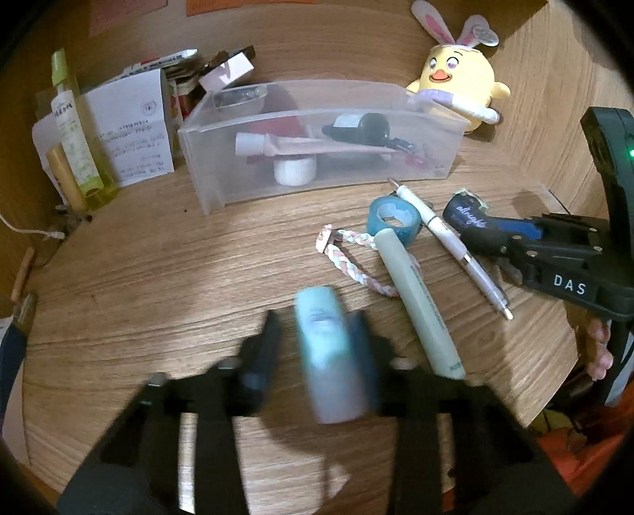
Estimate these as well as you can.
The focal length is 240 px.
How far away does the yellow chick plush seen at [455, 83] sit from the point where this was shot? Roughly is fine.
27 cm from the camera.

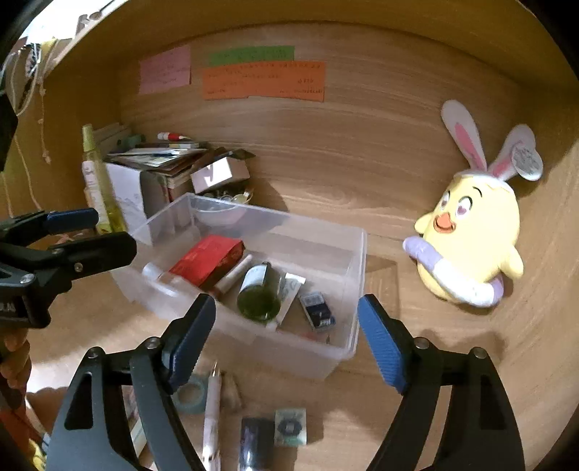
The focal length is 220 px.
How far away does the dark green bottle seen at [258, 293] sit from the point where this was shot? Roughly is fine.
20 cm from the camera.

